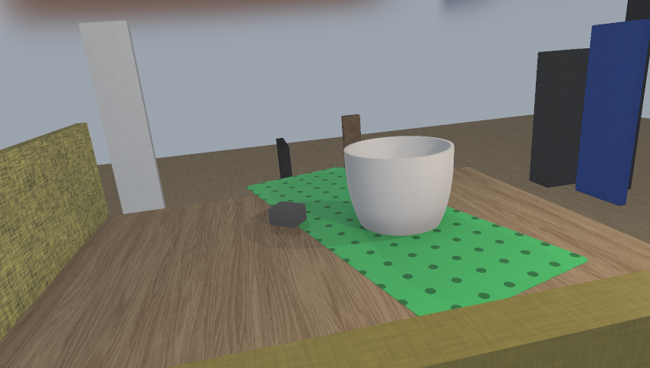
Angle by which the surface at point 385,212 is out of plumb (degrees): 12
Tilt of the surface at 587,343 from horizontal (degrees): 90
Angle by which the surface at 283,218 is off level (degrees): 90
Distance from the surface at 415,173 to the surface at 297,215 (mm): 228
